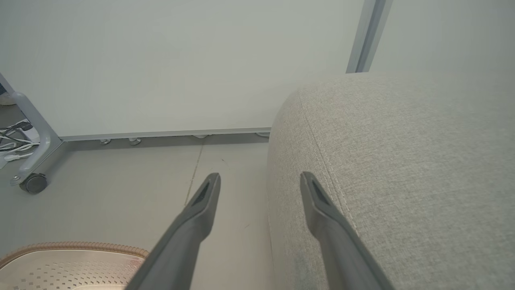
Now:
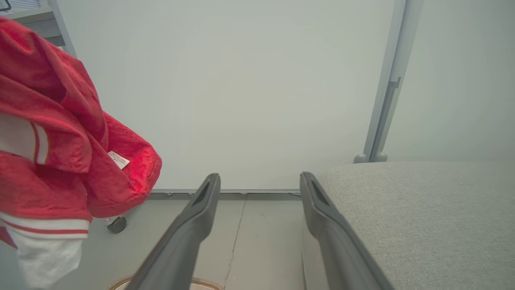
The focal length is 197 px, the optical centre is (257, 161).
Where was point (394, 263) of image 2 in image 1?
[428, 212]
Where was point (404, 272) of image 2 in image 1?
[451, 228]
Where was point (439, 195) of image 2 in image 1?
[473, 102]
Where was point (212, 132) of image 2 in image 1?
[139, 45]
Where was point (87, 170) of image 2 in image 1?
out of view
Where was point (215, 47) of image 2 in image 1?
out of view
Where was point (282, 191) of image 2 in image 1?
[247, 131]
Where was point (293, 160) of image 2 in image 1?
[258, 88]
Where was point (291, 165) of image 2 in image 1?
[256, 96]
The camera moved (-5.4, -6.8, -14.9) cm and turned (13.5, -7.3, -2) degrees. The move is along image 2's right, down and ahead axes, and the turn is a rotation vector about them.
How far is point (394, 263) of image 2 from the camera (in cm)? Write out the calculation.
Same point in image 1: (428, 212)
Lens distortion: small
Without the rotation = (428, 212) rotated by (-13.5, 7.3, 2) degrees = (498, 286)
Shift in x = 498 − 394 = 104 px
Pixels from centre = 498 − 257 = 241 px
Depth = (focal length × move right − pixels from centre × move ahead) / shift = (197 × (-5.4) − 241 × (-14.9)) / 104 = (-1063.8 − (-3590.9)) / 104 = 2527.1 / 104 = 24.3 cm
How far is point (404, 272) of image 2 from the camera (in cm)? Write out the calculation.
Same point in image 1: (451, 228)
Lens distortion: too large to triangulate
Estimated depth ≈ 23.2 cm
